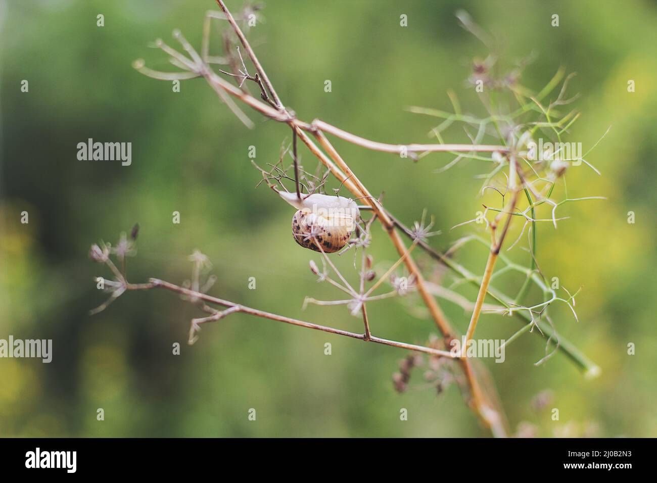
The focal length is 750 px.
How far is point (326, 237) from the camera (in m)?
0.184
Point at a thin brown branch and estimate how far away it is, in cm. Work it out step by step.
Pixel: (273, 315)
Endpoints: (129, 284), (452, 357)
Apparent size = √((452 − 129)² + (357 − 284)²) = 331 px
Actual size ≈ 7.8 cm
Depth = focal length × actual size / apparent size = 750 × 7.8 / 331 = 17.7 cm
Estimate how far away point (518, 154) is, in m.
0.171
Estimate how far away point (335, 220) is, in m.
0.184
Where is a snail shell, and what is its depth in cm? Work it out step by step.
Pixel: (322, 221)
Endpoints: (278, 193), (354, 228)
Apparent size = √((354 − 278)² + (228 − 193)²) = 84 px
Actual size ≈ 2.0 cm
Depth = focal length × actual size / apparent size = 750 × 2.0 / 84 = 17.9 cm
